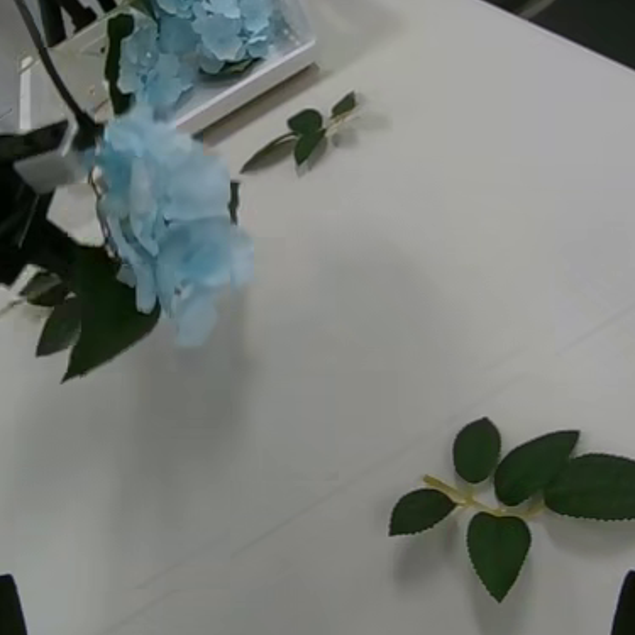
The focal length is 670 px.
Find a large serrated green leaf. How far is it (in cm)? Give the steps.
Position in the image: (530, 469)
Edge pixels: (495, 488), (576, 443)
Size in pixels = √((576 - 495)² + (488 - 443)²) = 93 px
True size ≈ 5.3 cm
Distance from the camera = focal length × true size / size in pixels = 670 × 5.3 / 93 = 38.2 cm
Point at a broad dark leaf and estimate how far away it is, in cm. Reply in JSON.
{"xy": [595, 485], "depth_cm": 34.9}
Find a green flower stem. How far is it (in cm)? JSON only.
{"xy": [454, 495], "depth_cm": 38.8}
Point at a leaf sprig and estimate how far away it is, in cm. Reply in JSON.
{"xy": [496, 544], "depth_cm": 33.7}
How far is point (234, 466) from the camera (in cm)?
47.2
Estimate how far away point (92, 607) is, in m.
0.444
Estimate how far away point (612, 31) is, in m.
1.875
